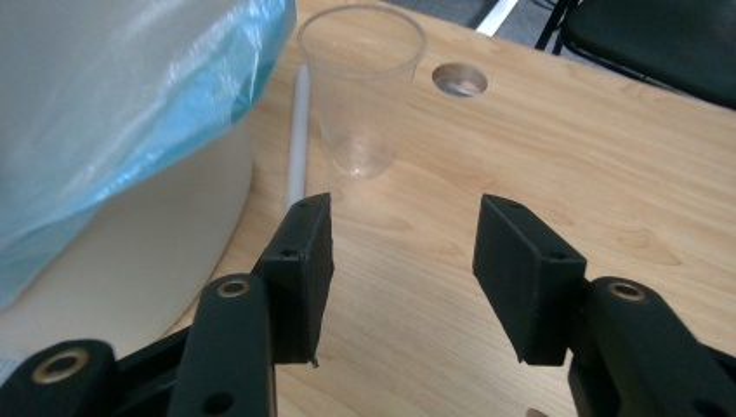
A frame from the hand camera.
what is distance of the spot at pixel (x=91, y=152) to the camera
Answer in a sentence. The spot at pixel (x=91, y=152) has a depth from the camera of 10.4 centimetres.
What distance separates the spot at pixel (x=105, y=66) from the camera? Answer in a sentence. Seen from the camera, the spot at pixel (x=105, y=66) lies at a depth of 9.9 centimetres.
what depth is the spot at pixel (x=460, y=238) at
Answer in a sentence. The spot at pixel (x=460, y=238) appears at a camera distance of 24.3 centimetres.
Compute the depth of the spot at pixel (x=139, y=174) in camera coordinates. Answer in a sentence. From the lens, the spot at pixel (x=139, y=174) is about 10.7 centimetres away.
